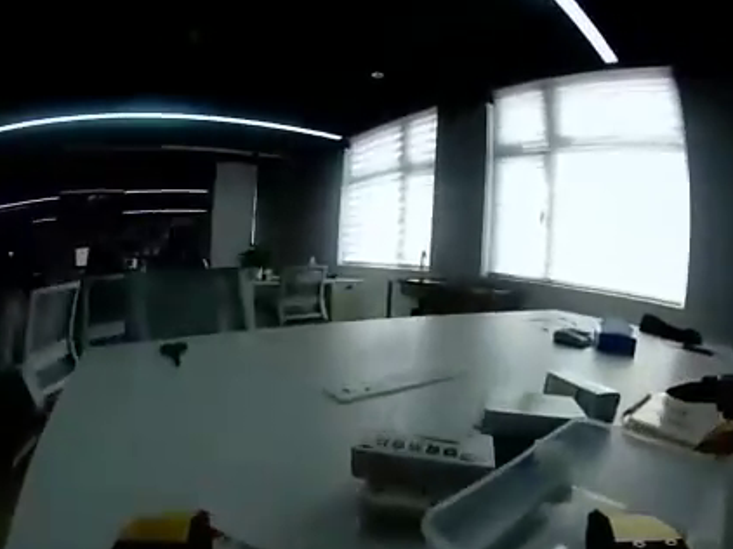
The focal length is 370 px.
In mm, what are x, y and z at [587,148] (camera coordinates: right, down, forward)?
(1591, -1029, 2287)

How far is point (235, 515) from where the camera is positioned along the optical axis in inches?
9.89

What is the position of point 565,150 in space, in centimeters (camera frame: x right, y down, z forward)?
(148.1, -103.6, 244.8)

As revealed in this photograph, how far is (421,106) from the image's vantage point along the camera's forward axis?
3.793 meters

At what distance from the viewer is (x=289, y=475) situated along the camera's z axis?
0.324m

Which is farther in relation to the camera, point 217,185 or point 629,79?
point 217,185

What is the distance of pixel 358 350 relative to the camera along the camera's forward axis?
86.4cm

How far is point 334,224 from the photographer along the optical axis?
5.256m

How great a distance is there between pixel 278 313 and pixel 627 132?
3340 millimetres

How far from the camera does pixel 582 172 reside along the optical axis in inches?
91.78

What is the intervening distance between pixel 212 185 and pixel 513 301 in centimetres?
488.2

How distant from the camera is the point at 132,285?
1.254 meters

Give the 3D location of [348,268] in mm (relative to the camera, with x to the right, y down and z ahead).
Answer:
(-244, -82, 4909)

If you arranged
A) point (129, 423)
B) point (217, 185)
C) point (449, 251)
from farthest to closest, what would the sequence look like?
point (217, 185)
point (449, 251)
point (129, 423)

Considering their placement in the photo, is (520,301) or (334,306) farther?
(334,306)

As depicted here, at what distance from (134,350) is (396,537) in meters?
0.822

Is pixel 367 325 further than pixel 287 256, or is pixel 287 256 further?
pixel 287 256

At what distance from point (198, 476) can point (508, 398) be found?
0.360 meters

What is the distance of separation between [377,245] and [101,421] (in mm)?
4094

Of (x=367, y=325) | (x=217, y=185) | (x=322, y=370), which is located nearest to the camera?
(x=322, y=370)

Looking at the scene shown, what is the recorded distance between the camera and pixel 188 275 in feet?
4.450

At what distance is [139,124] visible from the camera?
3.949 metres

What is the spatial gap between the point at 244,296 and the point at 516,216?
2.288m
